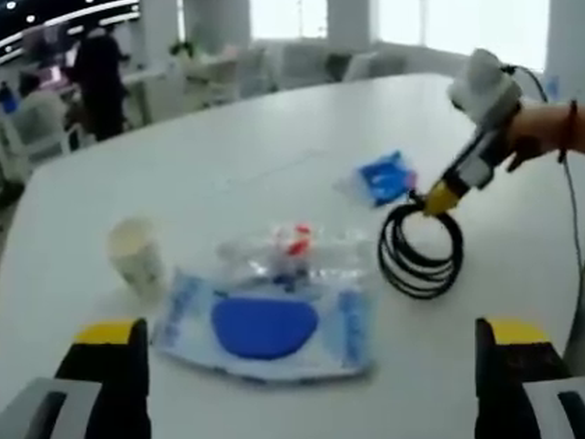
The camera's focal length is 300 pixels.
Ranking pixel <338, 56> and pixel <517, 264> by depth, the farther comes out as pixel <338, 56>.
Pixel <427, 132> sits seventy-four centimetres from the camera.
Seen from the camera, pixel <521, 229> lies at a depth of thirty-eight centimetres.
The depth at pixel <316, 216> is forty-five centimetres.
Of pixel <487, 11> and pixel <141, 92>, the one with the larger depth is pixel <141, 92>.
The straight-line distance between pixel <427, 132> and pixel <316, 216> is fifty-one centimetres.
